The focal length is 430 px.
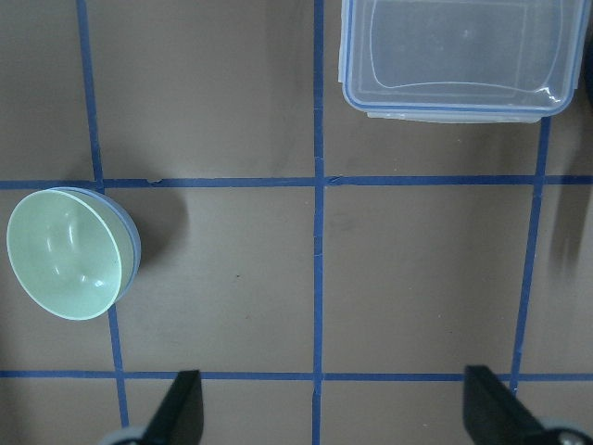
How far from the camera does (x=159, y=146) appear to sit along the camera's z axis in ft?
1.541

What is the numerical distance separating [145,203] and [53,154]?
0.114 meters

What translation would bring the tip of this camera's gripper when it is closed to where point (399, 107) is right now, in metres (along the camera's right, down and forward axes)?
(0.079, -0.161, 0.225)

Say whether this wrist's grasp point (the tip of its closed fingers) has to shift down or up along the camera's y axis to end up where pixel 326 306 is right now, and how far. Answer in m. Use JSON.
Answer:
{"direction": "down", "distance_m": 0.040}

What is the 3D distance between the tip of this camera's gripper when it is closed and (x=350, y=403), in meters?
0.409

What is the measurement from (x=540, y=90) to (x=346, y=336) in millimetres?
331

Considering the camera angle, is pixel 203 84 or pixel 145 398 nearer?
pixel 203 84

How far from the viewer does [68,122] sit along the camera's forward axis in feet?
1.533

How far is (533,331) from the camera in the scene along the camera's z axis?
1.652 ft

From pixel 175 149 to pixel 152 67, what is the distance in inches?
3.44

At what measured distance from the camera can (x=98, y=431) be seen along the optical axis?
554 mm

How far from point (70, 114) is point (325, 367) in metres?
0.408

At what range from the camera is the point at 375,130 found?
18.05 inches

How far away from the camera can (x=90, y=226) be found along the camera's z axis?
49.3 centimetres

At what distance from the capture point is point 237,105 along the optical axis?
18.00 inches

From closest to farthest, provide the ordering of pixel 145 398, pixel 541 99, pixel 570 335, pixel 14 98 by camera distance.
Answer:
pixel 541 99 < pixel 14 98 < pixel 570 335 < pixel 145 398

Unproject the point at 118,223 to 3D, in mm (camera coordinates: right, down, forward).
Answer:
(-180, 1, 431)

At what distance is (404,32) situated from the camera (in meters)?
0.404

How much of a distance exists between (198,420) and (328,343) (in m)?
0.388

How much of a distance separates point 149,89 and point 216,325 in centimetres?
27.7

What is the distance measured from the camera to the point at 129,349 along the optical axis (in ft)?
1.728

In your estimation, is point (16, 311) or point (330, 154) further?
point (16, 311)

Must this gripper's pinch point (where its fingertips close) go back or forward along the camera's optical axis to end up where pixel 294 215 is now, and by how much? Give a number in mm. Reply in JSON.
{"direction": "forward", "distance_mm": 322}

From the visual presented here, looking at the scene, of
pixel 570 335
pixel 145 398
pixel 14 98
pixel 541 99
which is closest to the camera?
pixel 541 99

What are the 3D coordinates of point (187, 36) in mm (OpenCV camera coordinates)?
(-114, -191, 443)

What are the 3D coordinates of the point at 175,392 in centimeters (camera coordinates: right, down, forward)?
(-3.7, 5.1, 12.8)

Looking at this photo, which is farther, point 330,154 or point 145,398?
point 145,398
